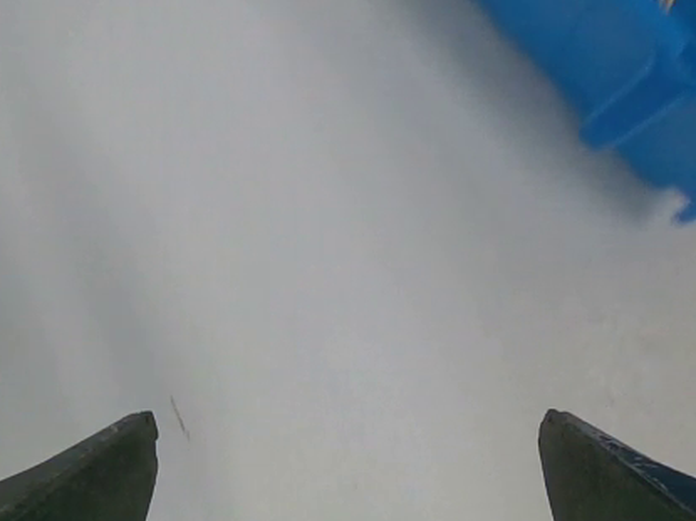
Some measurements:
Measure the sideways offset of the blue bin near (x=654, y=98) from the jaws.
Answer:
right by 132 mm
What's the approach distance from the fingertips to the blue bin?
Answer:
180 mm
